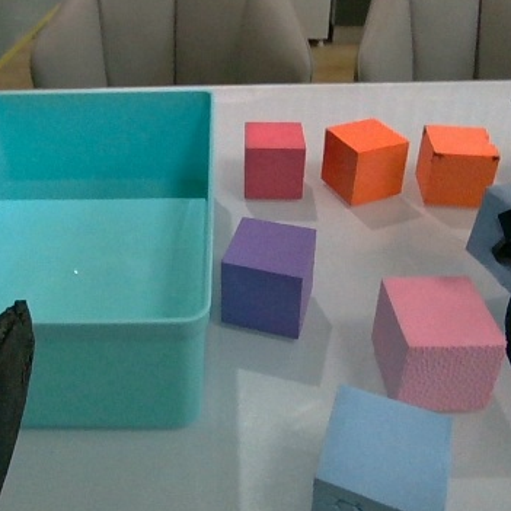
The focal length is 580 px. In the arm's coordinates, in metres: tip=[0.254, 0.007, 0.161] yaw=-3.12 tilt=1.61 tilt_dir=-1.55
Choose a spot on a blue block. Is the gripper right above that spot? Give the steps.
Blue block: at (386, 460)
Where the gripper would land: below the image
Error right in the image ≈ 0.084 m
Error up in the image ≈ 0.101 m
Image right, in the arm's axes = (cos(yaw), sin(yaw)) = (cos(-3.12), sin(-3.12)) = (-1.000, -0.022)
Image up, in the arm's axes = (-sin(yaw), cos(yaw)) = (0.022, -1.000)
Move = error right × image right + error up × image up = 0.084 × (-1.000, -0.022) + 0.101 × (0.022, -1.000) = (-0.082, -0.103) m
New position = tip + move = (0.254, 0.007) + (-0.082, -0.103) = (0.172, -0.096) m
Length of the move = √((-0.082)² + (-0.103)²) = 0.132 m
Lined up (within 0.02 m)? 0.132 ≥ 0.02, so no
